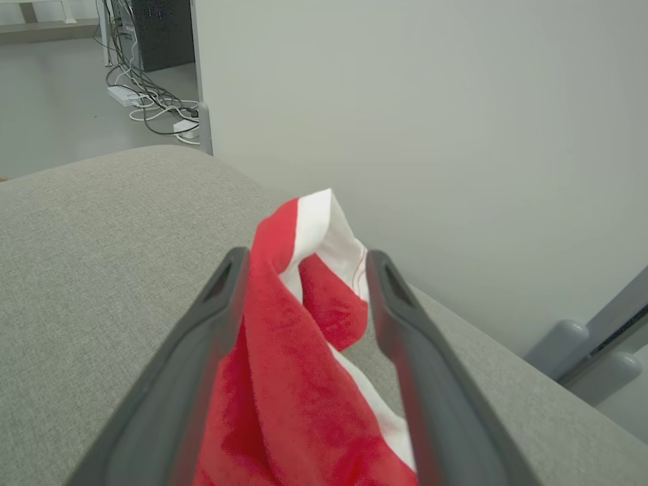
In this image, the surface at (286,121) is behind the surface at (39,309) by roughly 46.6 cm.
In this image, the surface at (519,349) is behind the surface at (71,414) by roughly 34.5 cm.
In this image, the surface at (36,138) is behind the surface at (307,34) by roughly 57.2 cm.
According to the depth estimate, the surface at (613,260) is 39.8 cm from the camera.
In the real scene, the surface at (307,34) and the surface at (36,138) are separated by 119.0 cm, point to point.
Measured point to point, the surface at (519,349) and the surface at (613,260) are 20.1 cm apart.
